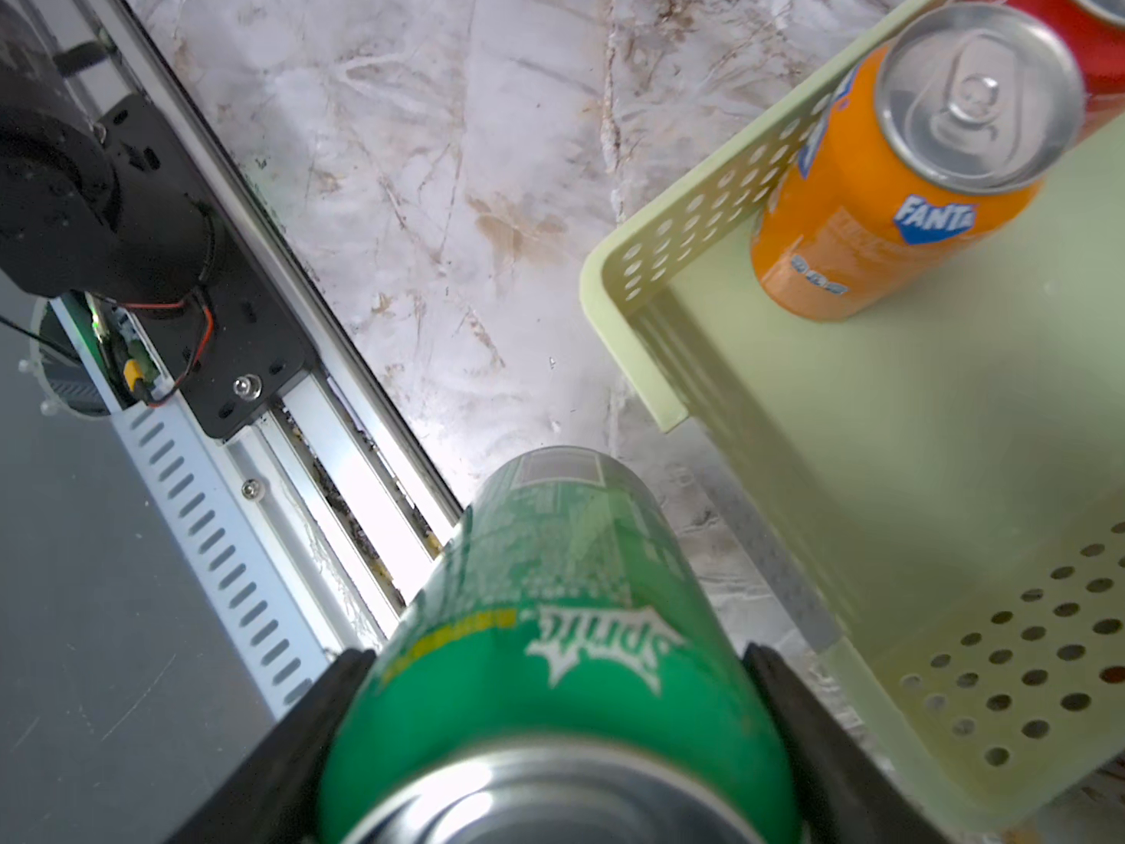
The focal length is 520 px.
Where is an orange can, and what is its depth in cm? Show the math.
Pixel: (946, 123)
Endpoints: (846, 76), (972, 243)
Size in the image = √((972 − 846)² + (243 − 76)²) = 209 px
Real size ≈ 6.0 cm
Distance from the camera = focal length × real size / size in the image = 520 × 6.0 / 209 = 14.9 cm
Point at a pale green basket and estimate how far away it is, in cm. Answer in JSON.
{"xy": [1018, 458], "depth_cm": 23.6}
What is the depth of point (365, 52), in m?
0.304
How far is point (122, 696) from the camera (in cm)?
27.2
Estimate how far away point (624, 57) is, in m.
0.285
